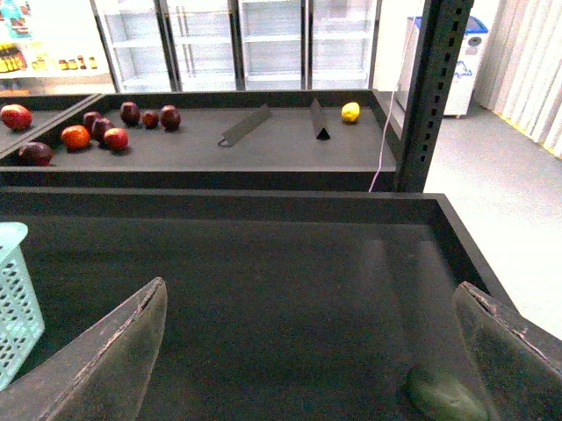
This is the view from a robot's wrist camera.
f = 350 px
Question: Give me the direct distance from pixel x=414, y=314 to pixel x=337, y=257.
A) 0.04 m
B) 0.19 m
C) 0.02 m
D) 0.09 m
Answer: B)

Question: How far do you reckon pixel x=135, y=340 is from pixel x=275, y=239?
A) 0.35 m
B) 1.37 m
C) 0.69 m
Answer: C)

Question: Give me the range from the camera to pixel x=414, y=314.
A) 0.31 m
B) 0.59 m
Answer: B)

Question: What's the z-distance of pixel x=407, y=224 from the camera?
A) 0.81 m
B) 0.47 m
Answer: A)

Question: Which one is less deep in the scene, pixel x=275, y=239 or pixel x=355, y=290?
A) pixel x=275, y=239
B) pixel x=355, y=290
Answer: B)

